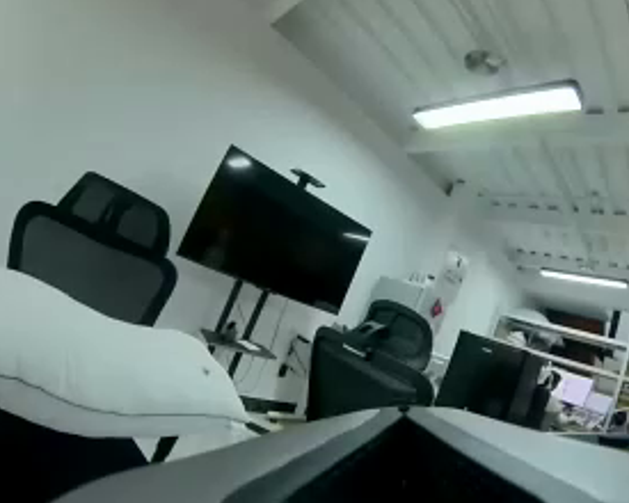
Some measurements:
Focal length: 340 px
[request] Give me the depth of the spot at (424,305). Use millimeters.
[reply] 2731 mm
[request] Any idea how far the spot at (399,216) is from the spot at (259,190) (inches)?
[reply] 65 in
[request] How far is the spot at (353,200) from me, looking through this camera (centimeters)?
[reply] 299 cm
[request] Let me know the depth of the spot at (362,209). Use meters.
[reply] 3.05 m
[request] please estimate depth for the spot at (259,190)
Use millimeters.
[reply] 2113 mm
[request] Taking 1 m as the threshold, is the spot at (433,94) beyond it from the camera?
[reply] Yes
